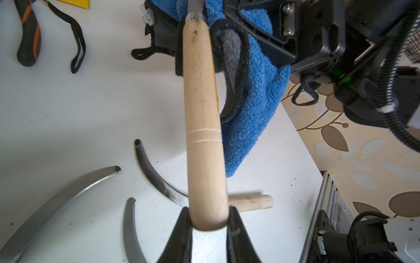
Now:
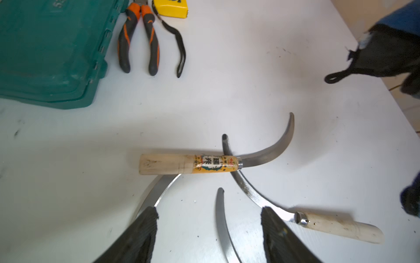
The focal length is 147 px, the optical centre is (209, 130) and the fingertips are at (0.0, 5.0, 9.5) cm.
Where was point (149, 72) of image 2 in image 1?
[19, 61]
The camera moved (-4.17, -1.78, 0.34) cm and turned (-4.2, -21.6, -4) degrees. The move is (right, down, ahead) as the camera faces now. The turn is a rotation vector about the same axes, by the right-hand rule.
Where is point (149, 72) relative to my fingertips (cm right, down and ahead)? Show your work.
Match in image 1: (19, 61)
Lens distortion: small
Corrected for the turn = (19, 61) rotated by (4.2, 21.6, 4) degrees = (122, 62)
Parallax in x = 122 − 149 = -27 px
Pixels from centre = 122 − 209 = -87 px
Depth = (focal length × move right − pixels from centre × move ahead) / parallax = (147 × (-4.17) − (-87) × 0.34) / (-27) = (-612.99 − (-29.58)) / (-27) = -583.41 / (-27) = 21.6 cm
Right of the camera ≈ -8.7 cm
Down from the camera ≈ -8.1 cm
Offset = (right, down, depth) − fingertips = (-8.7, -8.1, 21.6) − (0.0, 5.0, 9.5) = (-8.7, -13.1, 12.1) cm
Is that point where the fingertips would close? no
